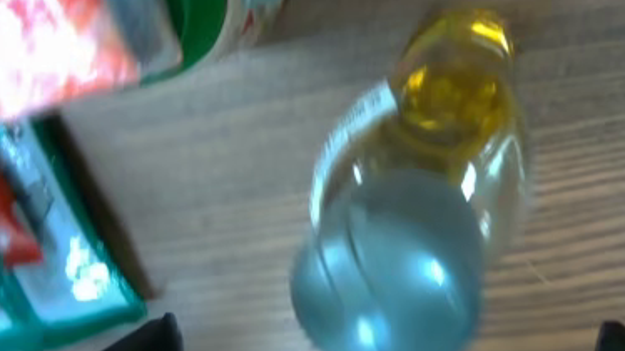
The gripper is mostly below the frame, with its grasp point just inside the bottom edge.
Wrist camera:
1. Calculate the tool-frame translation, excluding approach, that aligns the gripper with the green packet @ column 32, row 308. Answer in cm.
It's 20.4 cm to the left and 14.1 cm down.
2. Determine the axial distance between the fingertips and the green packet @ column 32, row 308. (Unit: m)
0.169 m in the pointing direction.
